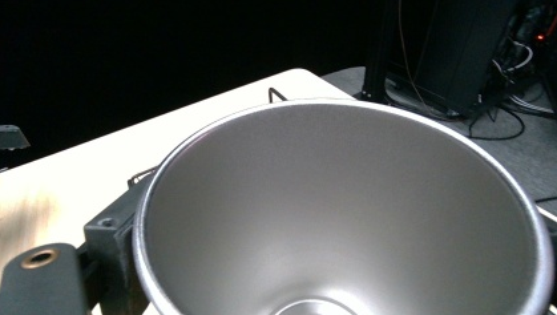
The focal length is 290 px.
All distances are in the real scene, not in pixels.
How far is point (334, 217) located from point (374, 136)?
0.04 metres

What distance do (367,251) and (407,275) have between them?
1.6 cm

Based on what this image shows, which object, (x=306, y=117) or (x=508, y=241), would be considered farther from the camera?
(x=306, y=117)

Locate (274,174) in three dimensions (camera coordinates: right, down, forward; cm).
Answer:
(-0.1, 0.6, 10.0)

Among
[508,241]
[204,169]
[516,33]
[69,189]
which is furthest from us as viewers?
[516,33]

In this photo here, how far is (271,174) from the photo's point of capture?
100 mm

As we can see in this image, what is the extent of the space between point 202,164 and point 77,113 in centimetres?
96.7

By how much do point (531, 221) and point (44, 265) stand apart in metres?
0.10

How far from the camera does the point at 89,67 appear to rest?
810mm

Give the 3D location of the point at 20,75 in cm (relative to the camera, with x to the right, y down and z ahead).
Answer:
(-66.0, -21.1, 73.6)

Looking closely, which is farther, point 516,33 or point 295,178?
point 516,33

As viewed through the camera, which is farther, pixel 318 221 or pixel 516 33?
pixel 516 33

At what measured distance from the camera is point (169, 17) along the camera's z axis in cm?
86.5

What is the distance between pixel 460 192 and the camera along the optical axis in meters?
0.08

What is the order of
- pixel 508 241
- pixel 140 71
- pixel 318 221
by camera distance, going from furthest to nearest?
1. pixel 140 71
2. pixel 318 221
3. pixel 508 241

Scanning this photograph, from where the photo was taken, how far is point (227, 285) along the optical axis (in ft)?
0.31

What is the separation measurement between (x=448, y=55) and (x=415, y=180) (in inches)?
60.08

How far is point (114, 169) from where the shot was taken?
1.261ft

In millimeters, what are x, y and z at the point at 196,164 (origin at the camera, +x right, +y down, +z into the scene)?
(-24, 2, 83)

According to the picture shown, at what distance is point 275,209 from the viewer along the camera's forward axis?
0.10 m

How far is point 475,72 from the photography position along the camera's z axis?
128.3 cm

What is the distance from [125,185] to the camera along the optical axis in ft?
1.18

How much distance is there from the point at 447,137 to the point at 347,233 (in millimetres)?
49
